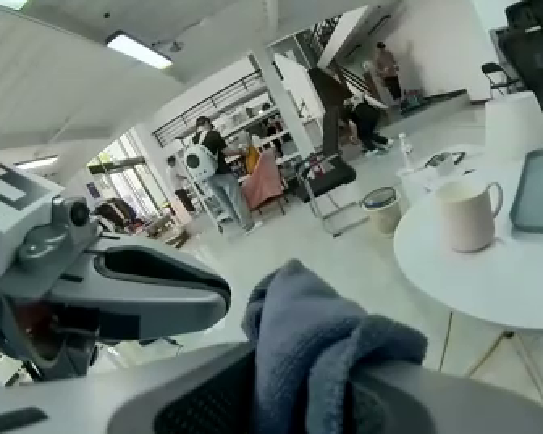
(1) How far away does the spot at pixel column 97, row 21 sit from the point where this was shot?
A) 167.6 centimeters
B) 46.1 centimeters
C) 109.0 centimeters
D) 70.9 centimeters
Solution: A) 167.6 centimeters
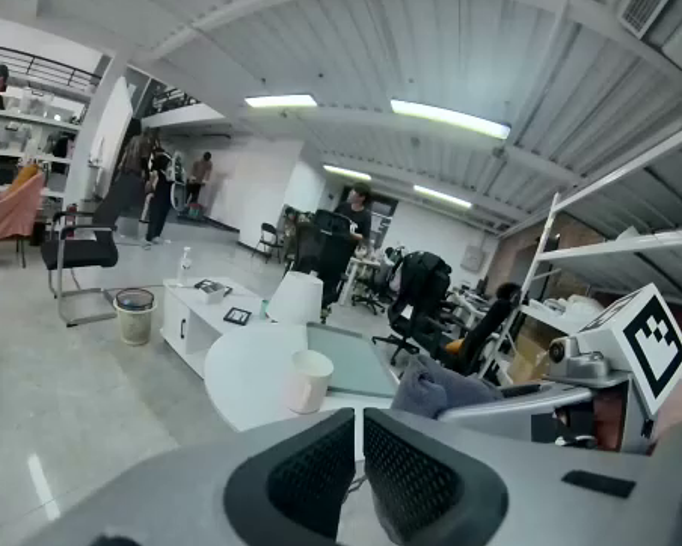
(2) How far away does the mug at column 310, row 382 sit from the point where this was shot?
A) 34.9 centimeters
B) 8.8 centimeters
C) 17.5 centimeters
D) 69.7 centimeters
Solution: A) 34.9 centimeters
